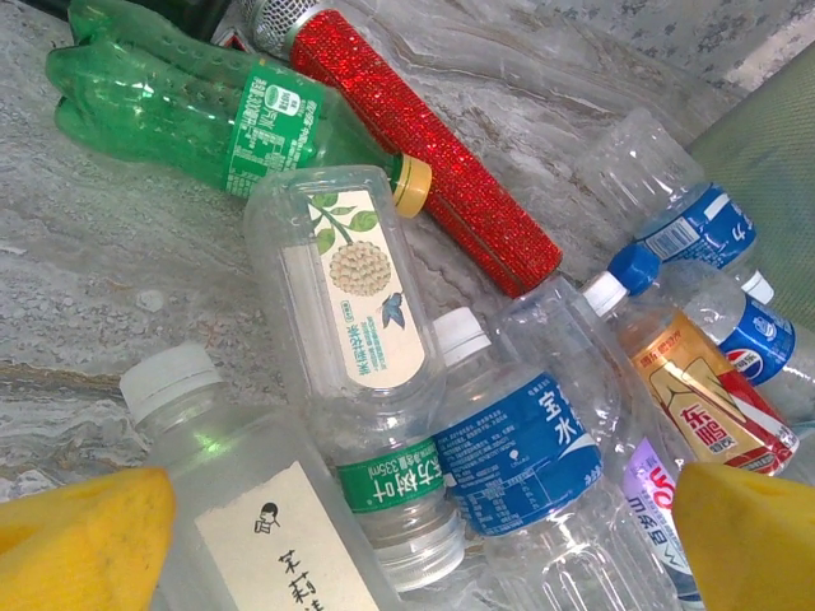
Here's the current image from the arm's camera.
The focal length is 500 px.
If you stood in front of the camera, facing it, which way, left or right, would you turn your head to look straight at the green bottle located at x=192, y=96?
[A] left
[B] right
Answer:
[B] right
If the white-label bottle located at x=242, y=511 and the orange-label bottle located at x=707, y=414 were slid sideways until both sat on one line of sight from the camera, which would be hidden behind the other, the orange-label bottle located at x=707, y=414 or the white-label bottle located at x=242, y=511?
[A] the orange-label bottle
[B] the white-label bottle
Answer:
[A] the orange-label bottle
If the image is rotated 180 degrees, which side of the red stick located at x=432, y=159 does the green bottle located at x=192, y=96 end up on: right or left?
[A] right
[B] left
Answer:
[A] right
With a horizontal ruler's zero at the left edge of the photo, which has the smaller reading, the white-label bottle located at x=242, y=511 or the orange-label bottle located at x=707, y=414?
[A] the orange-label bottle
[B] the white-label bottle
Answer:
[B] the white-label bottle
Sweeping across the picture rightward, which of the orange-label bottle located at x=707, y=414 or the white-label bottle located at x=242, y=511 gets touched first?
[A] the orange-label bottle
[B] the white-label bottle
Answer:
[B] the white-label bottle
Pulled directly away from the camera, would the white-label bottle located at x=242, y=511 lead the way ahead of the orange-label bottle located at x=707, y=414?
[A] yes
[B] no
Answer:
[B] no
